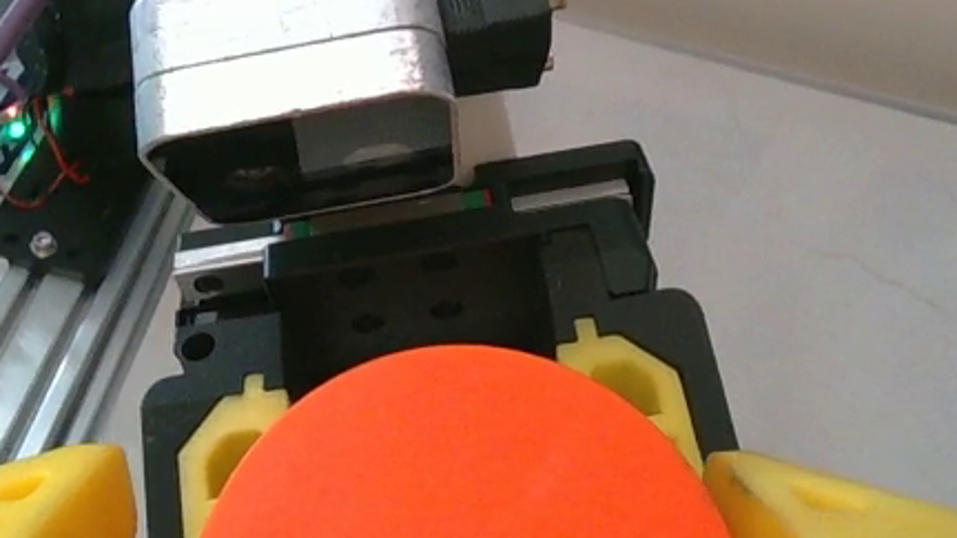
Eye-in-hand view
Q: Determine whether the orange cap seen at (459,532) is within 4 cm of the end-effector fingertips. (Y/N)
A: Y
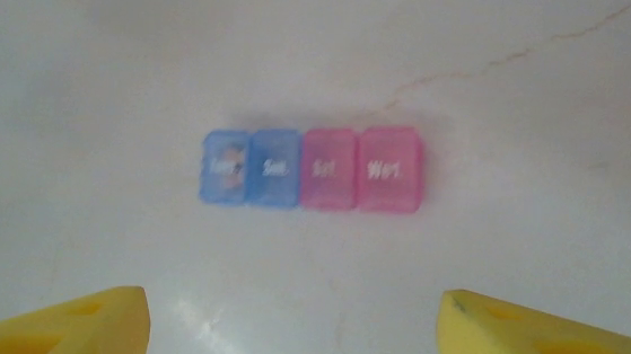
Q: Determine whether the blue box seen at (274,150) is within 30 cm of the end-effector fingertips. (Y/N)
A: Y
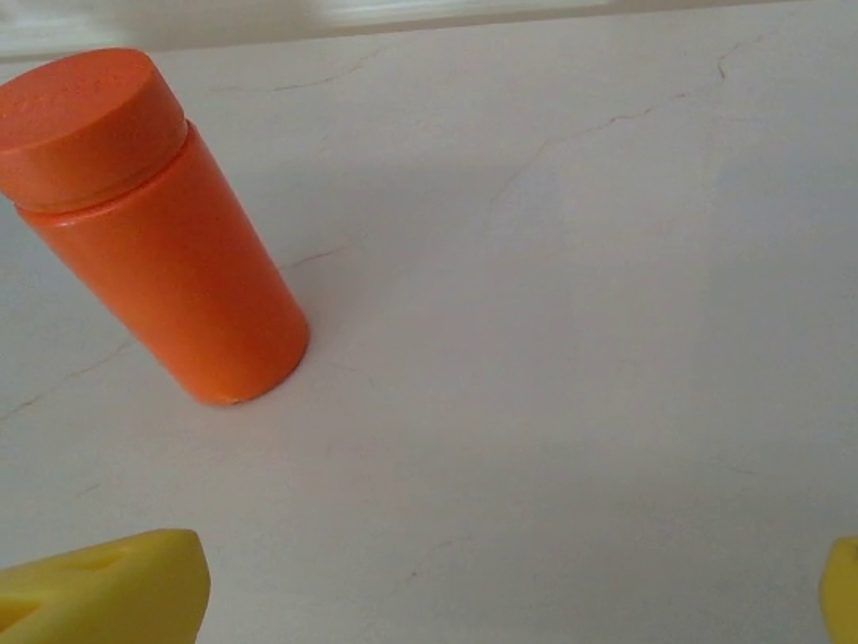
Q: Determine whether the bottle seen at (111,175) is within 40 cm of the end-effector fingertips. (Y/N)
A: Y
